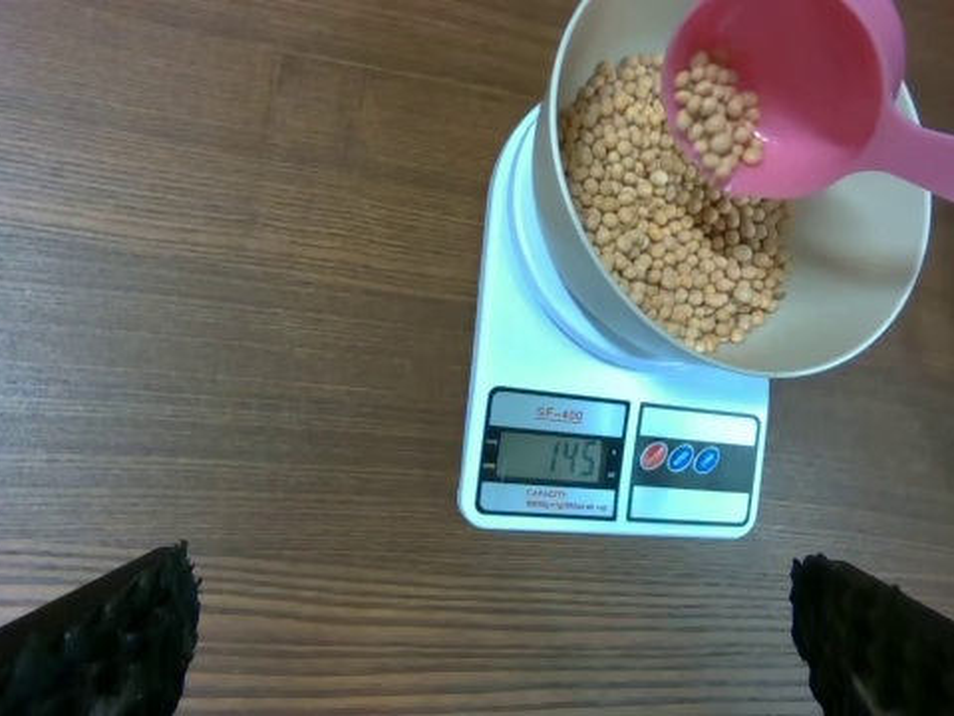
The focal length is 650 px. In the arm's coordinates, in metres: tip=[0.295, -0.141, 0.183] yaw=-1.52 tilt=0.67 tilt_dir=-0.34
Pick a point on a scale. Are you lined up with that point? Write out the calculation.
Scale: at (613, 430)
Going straight down, the gripper lands at: (377, 501)
Error right in the image ≈ 0.103 m
Error up in the image ≈ 0.033 m
Image right, in the arm's axes = (cos(yaw), sin(yaw)) = (cos(-1.52), sin(-1.52)) = (0.051, -0.999)
Image up, in the arm's axes = (-sin(yaw), cos(yaw)) = (0.999, 0.051)
Move = error right × image right + error up × image up = 0.103 × (0.051, -0.999) + 0.033 × (0.999, 0.051) = (0.038, -0.101) m
Goal = tip + move = (0.295, -0.141) + (0.038, -0.101) = (0.333, -0.242) m
Length of the move = √(0.038² + (-0.101)²) = 0.108 m
Lined up (within 0.02 m)? 0.108 ≥ 0.02, so no
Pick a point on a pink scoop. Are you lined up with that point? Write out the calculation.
Pink scoop: at (815, 50)
Going straight down, the gripper lands at: (377, 501)
Error right in the image ≈ 0.115 m
Error up in the image ≈ 0.146 m
Image right, in the arm's axes = (cos(yaw), sin(yaw)) = (cos(-1.52), sin(-1.52)) = (0.051, -0.999)
Image up, in the arm's axes = (-sin(yaw), cos(yaw)) = (0.999, 0.051)
Move = error right × image right + error up × image up = 0.115 × (0.051, -0.999) + 0.146 × (0.999, 0.051) = (0.152, -0.107) m
Goal = tip + move = (0.295, -0.141) + (0.152, -0.107) = (0.447, -0.248) m
Length of the move = √(0.152² + (-0.107)²) = 0.186 m
Lined up (within 0.02 m)? 0.186 ≥ 0.02, so no
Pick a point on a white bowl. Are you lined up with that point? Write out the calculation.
White bowl: at (855, 241)
Going straight down, the gripper lands at: (377, 501)
Error right in the image ≈ 0.194 m
Error up in the image ≈ 0.115 m
Image right, in the arm's axes = (cos(yaw), sin(yaw)) = (cos(-1.52), sin(-1.52)) = (0.051, -0.999)
Image up, in the arm's axes = (-sin(yaw), cos(yaw)) = (0.999, 0.051)
Move = error right × image right + error up × image up = 0.194 × (0.051, -0.999) + 0.115 × (0.999, 0.051) = (0.125, -0.188) m
Goal = tip + move = (0.295, -0.141) + (0.125, -0.188) = (0.420, -0.329) m
Length of the move = √(0.125² + (-0.188)²) = 0.226 m
Lined up (within 0.02 m)? 0.226 ≥ 0.02, so no
